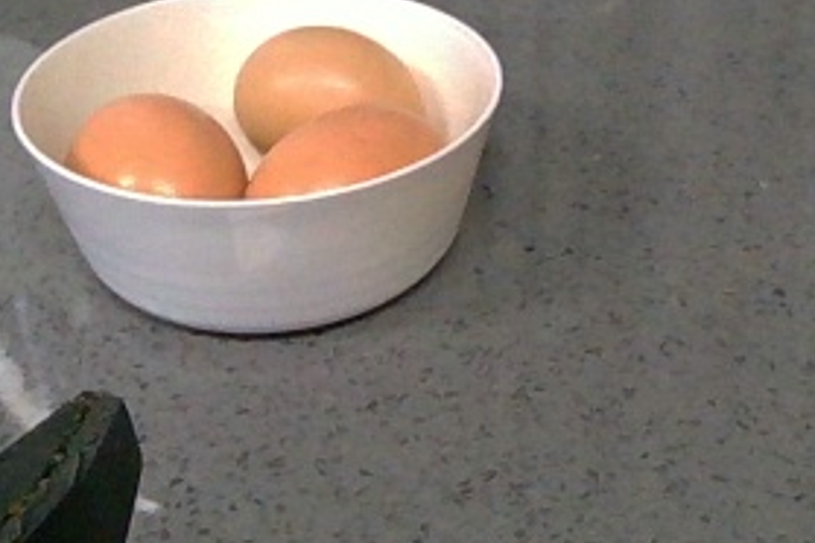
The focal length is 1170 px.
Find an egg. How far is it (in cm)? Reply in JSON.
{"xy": [150, 141], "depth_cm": 26.8}
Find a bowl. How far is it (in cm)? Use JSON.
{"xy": [311, 258], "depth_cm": 25.5}
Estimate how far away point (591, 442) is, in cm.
24.9
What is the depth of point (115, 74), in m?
0.31
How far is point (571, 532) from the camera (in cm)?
22.7
